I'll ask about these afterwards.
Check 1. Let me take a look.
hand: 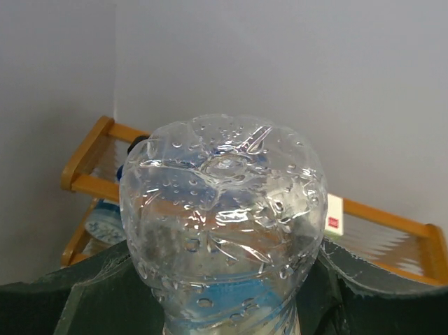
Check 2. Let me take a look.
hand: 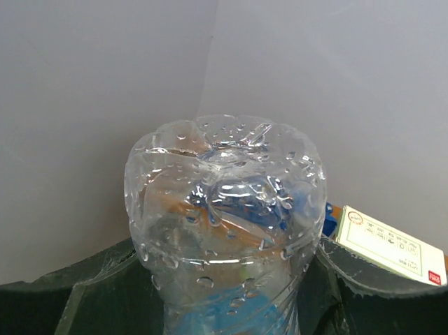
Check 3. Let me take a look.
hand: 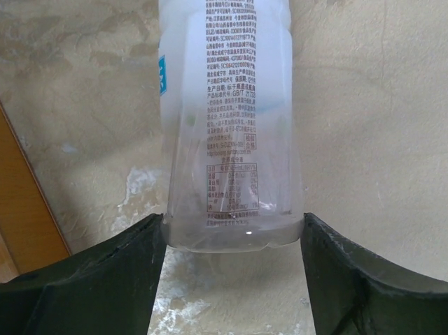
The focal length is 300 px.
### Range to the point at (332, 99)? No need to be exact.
174 mm

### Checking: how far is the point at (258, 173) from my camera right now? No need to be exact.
114 mm

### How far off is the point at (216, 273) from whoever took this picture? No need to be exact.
169 mm

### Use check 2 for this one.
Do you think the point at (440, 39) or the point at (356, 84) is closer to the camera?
the point at (440, 39)

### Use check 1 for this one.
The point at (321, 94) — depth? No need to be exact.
364 mm

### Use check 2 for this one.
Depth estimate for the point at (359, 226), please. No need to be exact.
298 mm

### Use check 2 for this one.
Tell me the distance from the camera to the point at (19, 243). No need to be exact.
320 mm

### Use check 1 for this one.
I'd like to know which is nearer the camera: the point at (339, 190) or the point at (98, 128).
the point at (98, 128)

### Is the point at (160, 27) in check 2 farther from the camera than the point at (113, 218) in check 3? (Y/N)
Y

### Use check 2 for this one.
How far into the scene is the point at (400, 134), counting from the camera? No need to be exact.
328 mm

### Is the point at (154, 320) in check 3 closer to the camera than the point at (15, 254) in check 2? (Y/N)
Y

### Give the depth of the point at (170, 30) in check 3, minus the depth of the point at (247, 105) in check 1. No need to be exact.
-285 mm

